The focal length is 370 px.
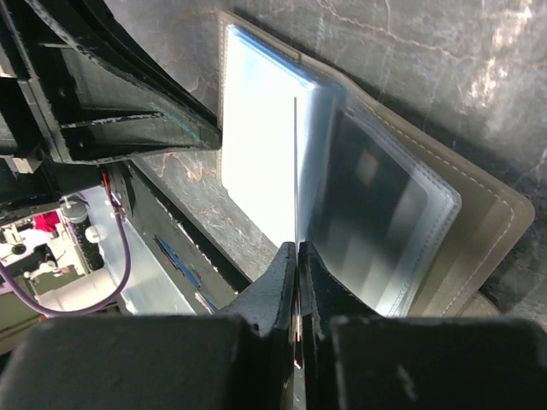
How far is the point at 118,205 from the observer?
1.828 ft

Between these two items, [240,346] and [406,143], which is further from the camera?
[406,143]

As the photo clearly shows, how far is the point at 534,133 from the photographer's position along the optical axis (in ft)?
0.302

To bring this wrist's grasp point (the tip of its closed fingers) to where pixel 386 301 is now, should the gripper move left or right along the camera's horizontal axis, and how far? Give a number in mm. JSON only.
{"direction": "right", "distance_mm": 35}

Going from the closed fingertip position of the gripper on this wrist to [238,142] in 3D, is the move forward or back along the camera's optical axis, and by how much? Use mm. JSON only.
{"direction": "forward", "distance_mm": 49}

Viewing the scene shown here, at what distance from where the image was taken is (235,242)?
0.276 meters

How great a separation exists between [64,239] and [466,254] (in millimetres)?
1526

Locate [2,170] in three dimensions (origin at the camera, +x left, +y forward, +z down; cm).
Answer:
(29.8, 43.0, -3.8)

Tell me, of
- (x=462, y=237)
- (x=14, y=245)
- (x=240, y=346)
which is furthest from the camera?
(x=14, y=245)

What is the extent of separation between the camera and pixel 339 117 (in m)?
0.134

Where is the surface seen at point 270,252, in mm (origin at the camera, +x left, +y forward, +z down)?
(1, 236, 30)

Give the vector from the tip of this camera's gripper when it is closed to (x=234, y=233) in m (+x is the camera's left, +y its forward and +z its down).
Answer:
(0.038, 0.123, 0.003)

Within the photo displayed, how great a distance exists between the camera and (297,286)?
0.342ft

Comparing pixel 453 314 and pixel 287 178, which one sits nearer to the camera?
pixel 453 314

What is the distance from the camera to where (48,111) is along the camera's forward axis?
0.612ft

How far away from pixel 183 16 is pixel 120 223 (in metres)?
0.426

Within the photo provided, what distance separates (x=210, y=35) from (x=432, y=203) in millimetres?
153

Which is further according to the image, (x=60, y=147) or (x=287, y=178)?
(x=60, y=147)

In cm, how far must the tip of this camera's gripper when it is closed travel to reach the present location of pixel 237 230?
12.3

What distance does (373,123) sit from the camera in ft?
0.407

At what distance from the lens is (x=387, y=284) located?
0.141 m

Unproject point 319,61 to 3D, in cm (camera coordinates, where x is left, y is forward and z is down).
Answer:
(-1.8, 14.5, -5.7)

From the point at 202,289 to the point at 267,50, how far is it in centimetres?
28.0

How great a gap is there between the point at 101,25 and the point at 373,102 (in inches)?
5.64

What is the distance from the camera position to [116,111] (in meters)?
0.202

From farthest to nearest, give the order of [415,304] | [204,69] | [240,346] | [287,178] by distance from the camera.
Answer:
[204,69] → [287,178] → [415,304] → [240,346]
